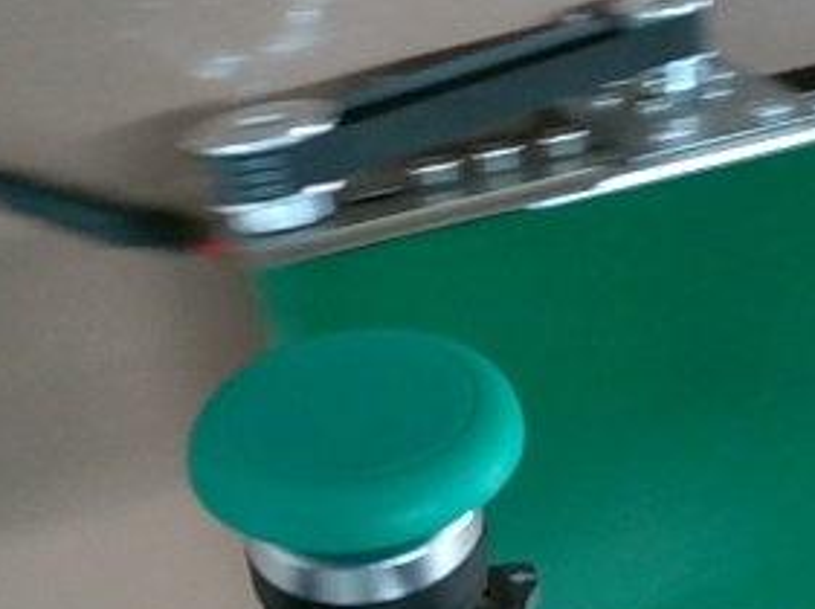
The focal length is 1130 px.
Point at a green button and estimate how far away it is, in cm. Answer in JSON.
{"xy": [366, 436], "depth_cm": 12.5}
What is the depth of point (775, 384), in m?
0.273
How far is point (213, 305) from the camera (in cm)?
30.8
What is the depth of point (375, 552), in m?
0.122
